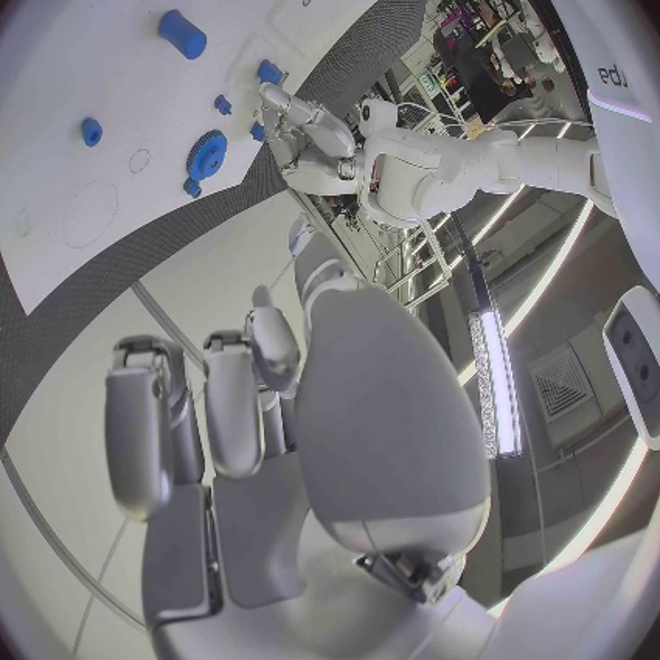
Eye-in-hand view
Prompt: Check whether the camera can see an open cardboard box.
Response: no

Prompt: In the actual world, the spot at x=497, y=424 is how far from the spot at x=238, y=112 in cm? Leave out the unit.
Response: 78.7

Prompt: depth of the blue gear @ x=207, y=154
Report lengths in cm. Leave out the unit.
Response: 20.1

